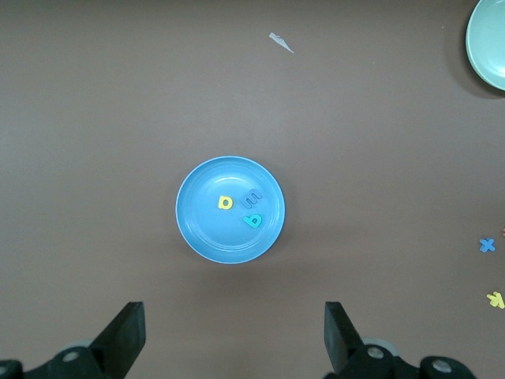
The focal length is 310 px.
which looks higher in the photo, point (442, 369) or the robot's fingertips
In the photo, the robot's fingertips appear higher than point (442, 369).
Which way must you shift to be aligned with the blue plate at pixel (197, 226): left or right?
For the blue plate at pixel (197, 226), it's left.
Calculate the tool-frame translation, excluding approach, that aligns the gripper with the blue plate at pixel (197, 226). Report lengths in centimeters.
Move the gripper 9.8 centimeters left and 3.6 centimeters down.
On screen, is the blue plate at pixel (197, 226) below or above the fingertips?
The blue plate at pixel (197, 226) appears above the fingertips in the picture.
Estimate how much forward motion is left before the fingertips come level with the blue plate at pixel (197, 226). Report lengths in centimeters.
It's 40.7 centimeters.
